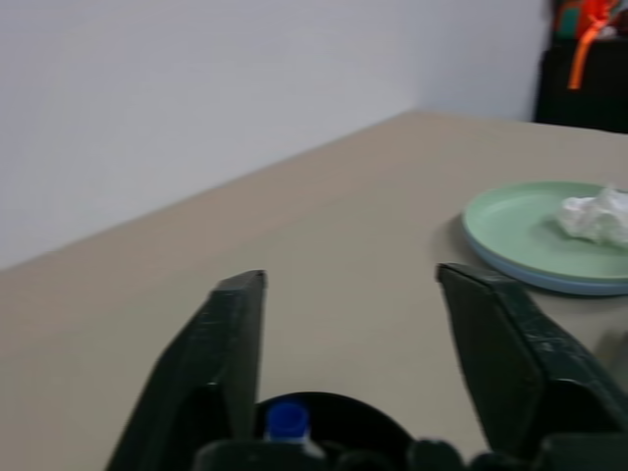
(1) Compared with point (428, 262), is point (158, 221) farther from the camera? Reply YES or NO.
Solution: YES
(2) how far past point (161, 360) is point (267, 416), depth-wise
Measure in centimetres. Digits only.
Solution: 13.7
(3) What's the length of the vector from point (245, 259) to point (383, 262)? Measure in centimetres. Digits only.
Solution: 14.7
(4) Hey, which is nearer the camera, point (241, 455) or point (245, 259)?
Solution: point (241, 455)
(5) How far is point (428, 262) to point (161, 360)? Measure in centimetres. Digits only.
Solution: 34.6
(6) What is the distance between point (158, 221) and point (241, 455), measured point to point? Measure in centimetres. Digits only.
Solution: 51.8
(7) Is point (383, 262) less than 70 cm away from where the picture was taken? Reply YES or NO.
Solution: YES
